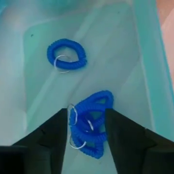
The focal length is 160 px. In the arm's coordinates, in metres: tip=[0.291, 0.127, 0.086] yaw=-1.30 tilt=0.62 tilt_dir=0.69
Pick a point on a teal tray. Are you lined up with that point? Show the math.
Teal tray: at (4, 97)
Where the gripper would land if lowered straight down: (96, 118)
Offset right in the picture ~ -0.119 m
Offset up in the picture ~ 0.028 m
Picture right, in the arm's axes = (cos(yaw), sin(yaw)) = (cos(-1.30), sin(-1.30)) = (0.267, -0.964)
Picture up, in the arm's axes = (-sin(yaw), cos(yaw)) = (0.964, 0.267)
Move = offset right * picture right + offset up * picture up = -0.119 * (0.267, -0.964) + 0.028 * (0.964, 0.267) = (-0.005, 0.122) m
Goal = tip + move = (0.291, 0.127) + (-0.005, 0.122) = (0.286, 0.249) m
Distance to move = sqrt((-0.005)**2 + 0.122**2) = 0.122 m
Lined up (within 0.02 m)? 0.122 >= 0.02, so no
